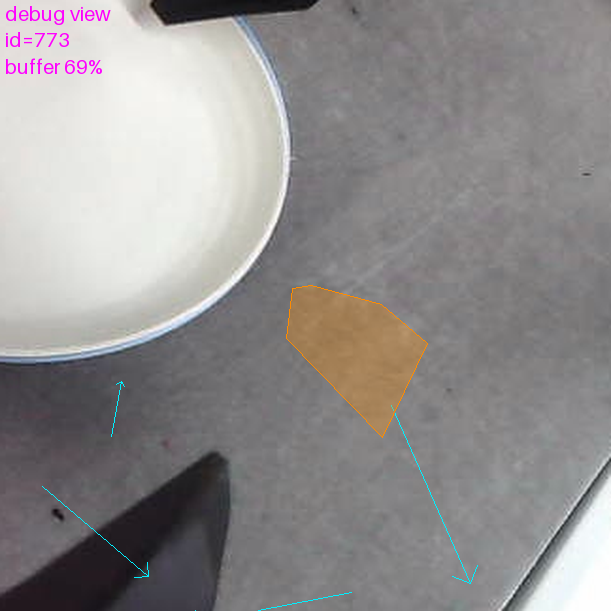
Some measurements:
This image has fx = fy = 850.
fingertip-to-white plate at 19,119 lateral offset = Left 15.3 cm
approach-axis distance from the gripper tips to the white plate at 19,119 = 21.5 cm
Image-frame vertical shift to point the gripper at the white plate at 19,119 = Up
